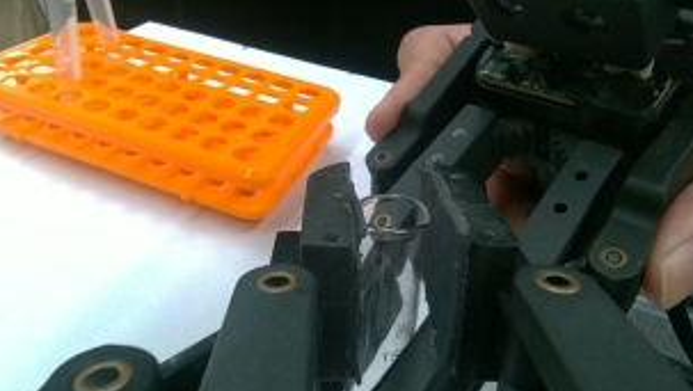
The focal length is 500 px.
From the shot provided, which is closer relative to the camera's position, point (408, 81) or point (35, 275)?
point (408, 81)

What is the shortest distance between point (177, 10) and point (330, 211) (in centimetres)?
134.8

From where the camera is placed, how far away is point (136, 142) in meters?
0.30

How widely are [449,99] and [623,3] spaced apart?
5.4 cm

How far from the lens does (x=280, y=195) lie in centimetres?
31.2

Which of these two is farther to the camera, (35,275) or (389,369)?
(35,275)

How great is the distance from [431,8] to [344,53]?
0.750ft

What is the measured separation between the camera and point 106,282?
10.50 inches

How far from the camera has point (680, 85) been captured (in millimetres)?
113

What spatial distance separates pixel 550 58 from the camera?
12.5 centimetres

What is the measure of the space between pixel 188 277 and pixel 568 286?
23.9 centimetres

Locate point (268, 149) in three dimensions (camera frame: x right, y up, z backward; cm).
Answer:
(-4.7, 2.8, -29.8)

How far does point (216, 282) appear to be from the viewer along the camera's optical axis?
0.28 meters

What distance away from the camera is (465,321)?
7.8 centimetres

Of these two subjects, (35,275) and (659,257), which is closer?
(659,257)

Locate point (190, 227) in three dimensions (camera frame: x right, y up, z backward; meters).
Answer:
(-0.097, -0.020, -0.307)

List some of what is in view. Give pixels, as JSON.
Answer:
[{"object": "clear uncapped tube", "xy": [389, 277]}]

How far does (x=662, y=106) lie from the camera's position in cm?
11.1
